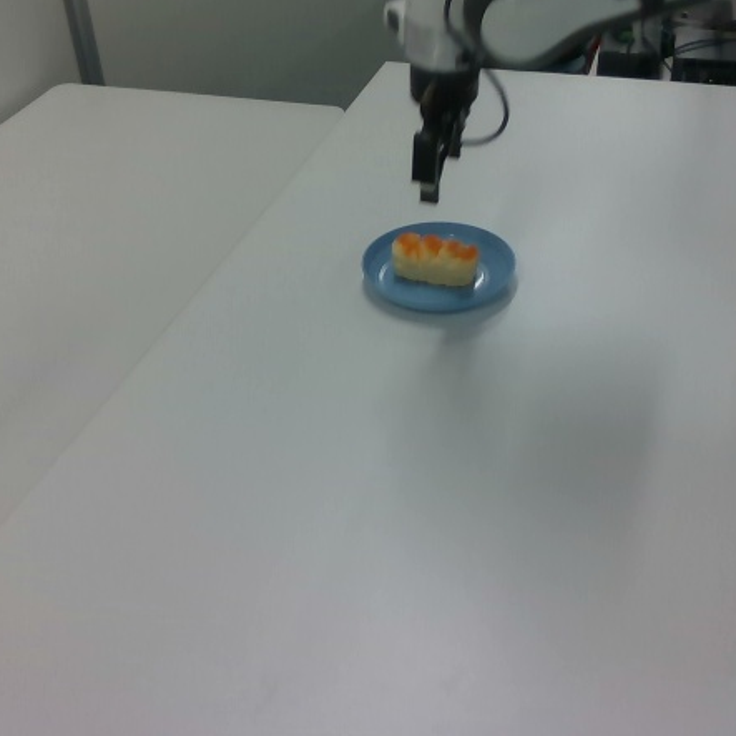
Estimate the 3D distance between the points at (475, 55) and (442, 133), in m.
0.096
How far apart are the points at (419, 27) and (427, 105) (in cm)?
9.3
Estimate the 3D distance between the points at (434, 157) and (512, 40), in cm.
20.8
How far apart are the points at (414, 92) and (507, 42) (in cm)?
20.1
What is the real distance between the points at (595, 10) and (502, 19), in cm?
7.9
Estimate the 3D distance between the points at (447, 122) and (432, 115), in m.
0.027
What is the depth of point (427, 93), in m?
1.073
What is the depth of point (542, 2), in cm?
87.2
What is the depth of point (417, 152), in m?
1.089
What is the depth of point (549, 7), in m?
0.873
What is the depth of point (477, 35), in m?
0.914
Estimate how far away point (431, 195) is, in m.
1.141
